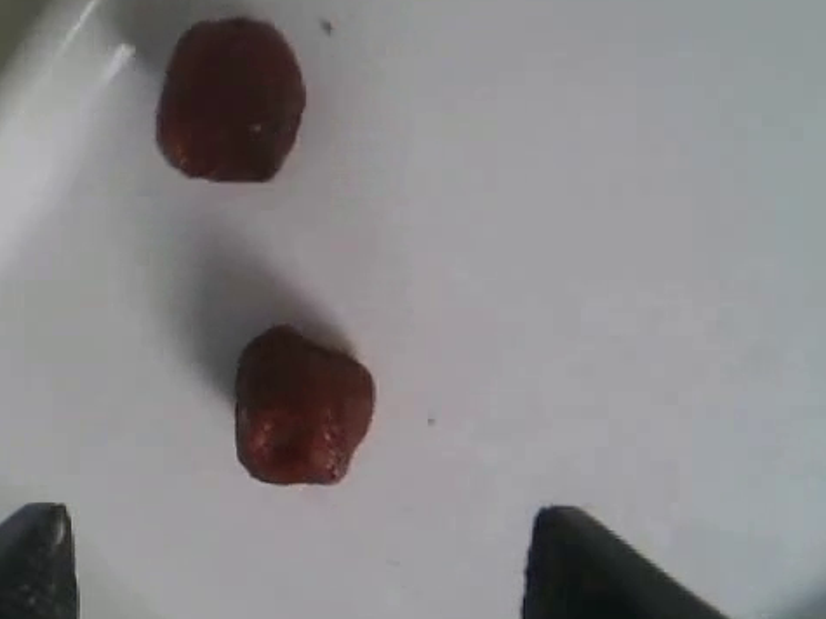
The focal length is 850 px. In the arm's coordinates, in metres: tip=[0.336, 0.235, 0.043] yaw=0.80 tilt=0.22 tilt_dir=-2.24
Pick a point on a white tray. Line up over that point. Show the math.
White tray: at (581, 209)
Spot straight below the gripper: (335, 443)
Gap right in the picture ≈ 0.037 m
Gap up in the picture ≈ 0.039 m
Picture right, in the arm's axes = (cos(yaw), sin(yaw)) = (cos(0.80), sin(0.80)) = (0.697, 0.717)
Picture up, in the arm's axes = (-sin(yaw), cos(yaw)) = (-0.717, 0.697)
Move = gap right × picture right + gap up × picture up = 0.037 × (0.697, 0.717) + 0.039 × (-0.717, 0.697) = (-0.002, 0.054) m
New position = tip + move = (0.336, 0.235) + (-0.002, 0.054) = (0.334, 0.289) m
Length of the move = √((-0.002)² + 0.054²) = 0.054 m
Already lined up (within 0.02 m)? 0.054 ≥ 0.02, so no
